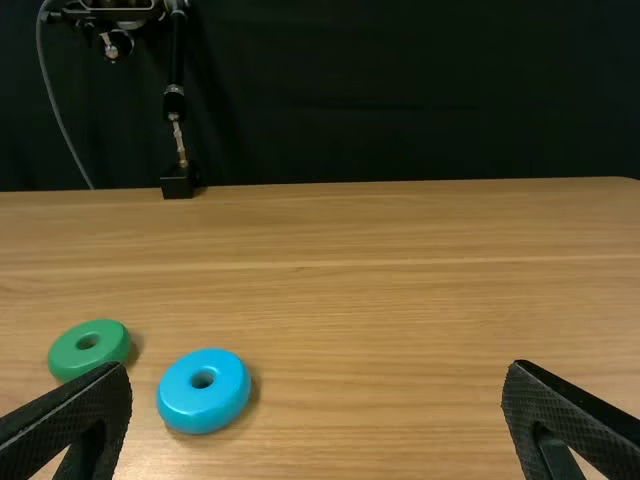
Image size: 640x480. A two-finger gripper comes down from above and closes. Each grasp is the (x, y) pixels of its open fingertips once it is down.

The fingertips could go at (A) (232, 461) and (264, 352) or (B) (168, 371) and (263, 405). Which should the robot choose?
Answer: B

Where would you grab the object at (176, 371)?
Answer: [[143, 421], [264, 375]]

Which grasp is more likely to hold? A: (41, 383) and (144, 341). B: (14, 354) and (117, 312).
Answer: A

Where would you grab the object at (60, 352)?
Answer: [[37, 382], [143, 332]]

